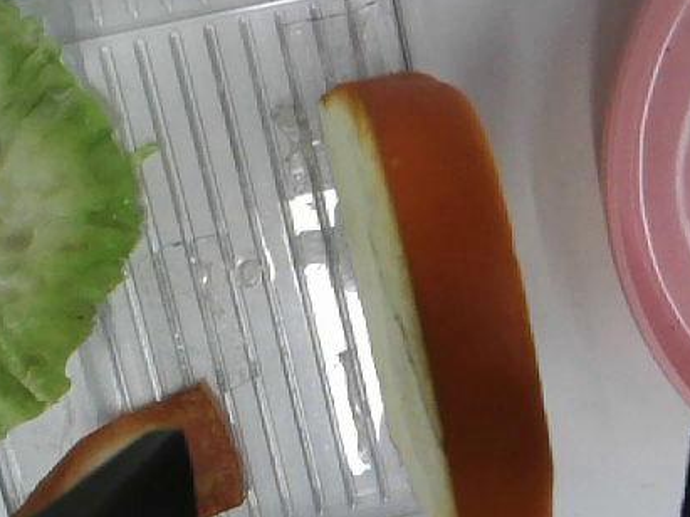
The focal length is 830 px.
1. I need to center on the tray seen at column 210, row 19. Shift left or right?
left
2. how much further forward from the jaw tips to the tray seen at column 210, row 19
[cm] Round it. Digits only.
17
